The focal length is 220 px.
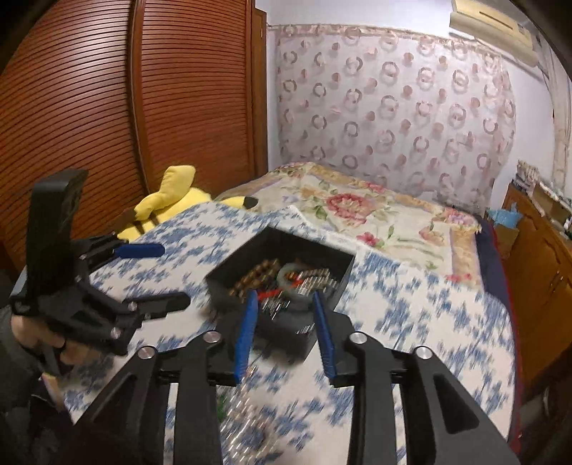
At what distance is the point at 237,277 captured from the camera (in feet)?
0.918

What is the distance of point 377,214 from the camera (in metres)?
1.024

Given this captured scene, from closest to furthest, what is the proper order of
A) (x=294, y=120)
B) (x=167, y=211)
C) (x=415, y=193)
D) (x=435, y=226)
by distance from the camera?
(x=167, y=211) < (x=435, y=226) < (x=415, y=193) < (x=294, y=120)

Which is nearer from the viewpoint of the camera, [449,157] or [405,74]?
[405,74]

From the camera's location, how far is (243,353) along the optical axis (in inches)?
2.91

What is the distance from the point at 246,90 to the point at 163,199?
895 mm

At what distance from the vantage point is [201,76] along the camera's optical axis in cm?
77.2

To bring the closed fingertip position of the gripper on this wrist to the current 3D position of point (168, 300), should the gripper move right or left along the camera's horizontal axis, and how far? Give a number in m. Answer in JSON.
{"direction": "left", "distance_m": 0.088}

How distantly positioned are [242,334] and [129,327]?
0.088 m

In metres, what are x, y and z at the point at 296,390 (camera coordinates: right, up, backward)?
(0.011, -0.145, -0.179)

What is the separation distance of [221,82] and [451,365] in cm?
131.7

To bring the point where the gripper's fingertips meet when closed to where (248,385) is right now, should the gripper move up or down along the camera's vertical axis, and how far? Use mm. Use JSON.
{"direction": "down", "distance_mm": 106}

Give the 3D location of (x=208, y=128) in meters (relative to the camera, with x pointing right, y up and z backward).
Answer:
(-0.384, 0.570, -0.961)

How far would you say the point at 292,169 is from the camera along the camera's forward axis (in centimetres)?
136.4

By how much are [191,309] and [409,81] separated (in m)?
2.092

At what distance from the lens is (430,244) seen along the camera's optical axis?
0.818 metres

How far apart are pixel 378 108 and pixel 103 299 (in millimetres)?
2086

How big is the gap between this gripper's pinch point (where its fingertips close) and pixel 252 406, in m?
0.128

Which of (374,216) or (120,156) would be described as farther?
(374,216)

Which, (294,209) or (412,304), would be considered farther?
(294,209)

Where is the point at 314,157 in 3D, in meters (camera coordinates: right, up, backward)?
(0.296, 0.849, -2.114)

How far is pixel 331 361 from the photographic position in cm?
6.9

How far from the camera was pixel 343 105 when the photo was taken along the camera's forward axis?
1.678m

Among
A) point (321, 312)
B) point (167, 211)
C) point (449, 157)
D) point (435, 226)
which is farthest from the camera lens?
point (449, 157)

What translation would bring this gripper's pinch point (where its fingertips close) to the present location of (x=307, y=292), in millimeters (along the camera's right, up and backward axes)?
(25, -23, -125)

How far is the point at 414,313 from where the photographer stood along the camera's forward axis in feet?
0.805

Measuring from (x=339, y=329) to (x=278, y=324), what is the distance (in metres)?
0.110
